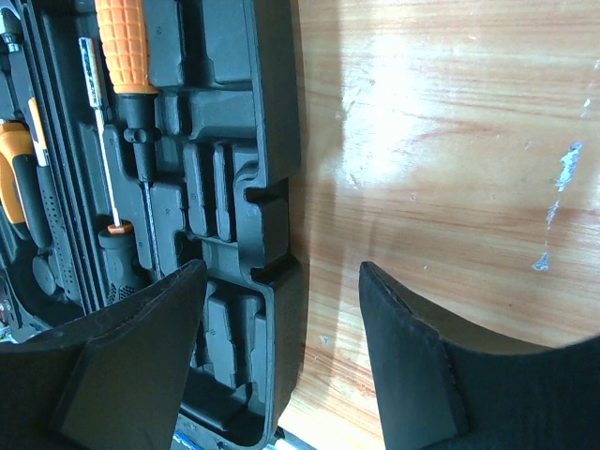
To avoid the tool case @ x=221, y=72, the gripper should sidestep right.
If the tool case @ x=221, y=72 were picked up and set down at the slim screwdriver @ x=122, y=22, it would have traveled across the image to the left.
